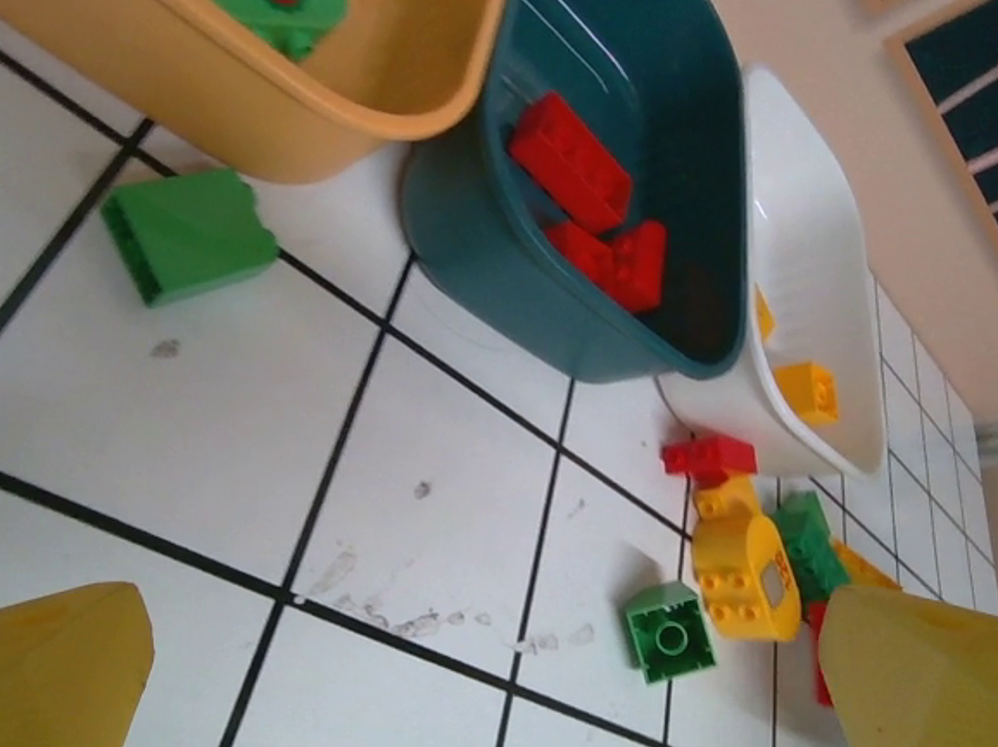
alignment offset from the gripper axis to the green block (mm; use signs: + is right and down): -83, -20
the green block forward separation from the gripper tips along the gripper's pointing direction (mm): 120
